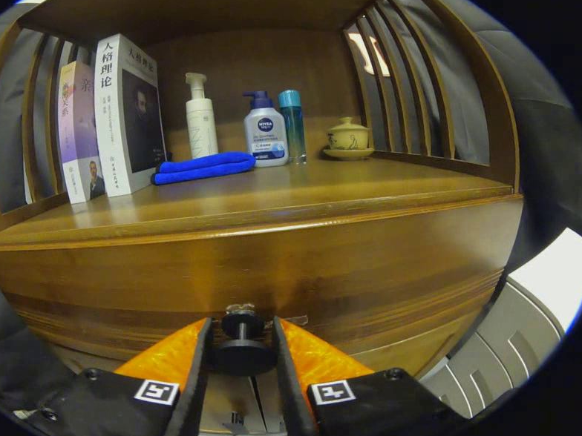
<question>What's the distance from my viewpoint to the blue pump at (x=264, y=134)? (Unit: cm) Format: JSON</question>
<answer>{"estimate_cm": 34.1}</answer>
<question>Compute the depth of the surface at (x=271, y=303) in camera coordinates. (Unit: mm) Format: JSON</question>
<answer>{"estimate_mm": 140}</answer>
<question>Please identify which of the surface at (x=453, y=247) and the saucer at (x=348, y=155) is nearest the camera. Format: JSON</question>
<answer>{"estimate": "surface at (x=453, y=247)"}</answer>
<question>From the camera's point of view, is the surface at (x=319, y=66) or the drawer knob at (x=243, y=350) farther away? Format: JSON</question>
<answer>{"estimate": "surface at (x=319, y=66)"}</answer>
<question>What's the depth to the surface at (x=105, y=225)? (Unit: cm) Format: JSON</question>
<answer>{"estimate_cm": 12.1}</answer>
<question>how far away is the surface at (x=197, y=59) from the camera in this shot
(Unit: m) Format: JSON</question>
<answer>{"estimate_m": 0.375}</answer>
